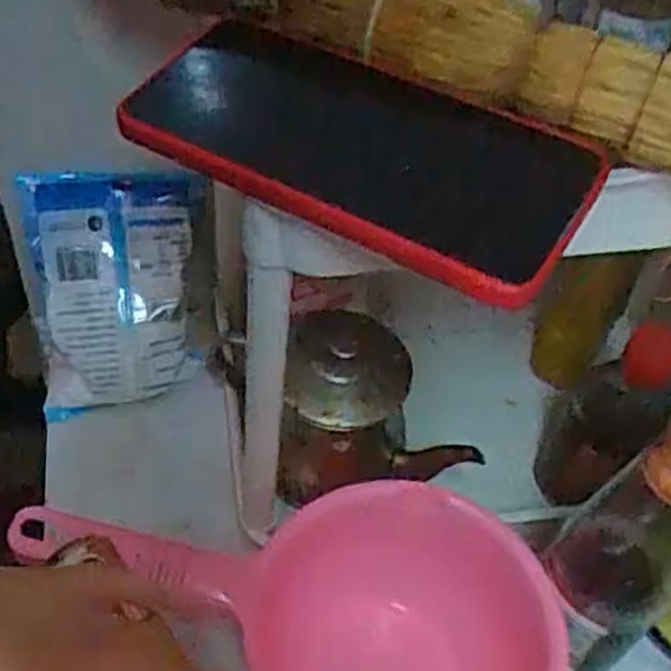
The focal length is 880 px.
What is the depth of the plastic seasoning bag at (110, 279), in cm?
58.3
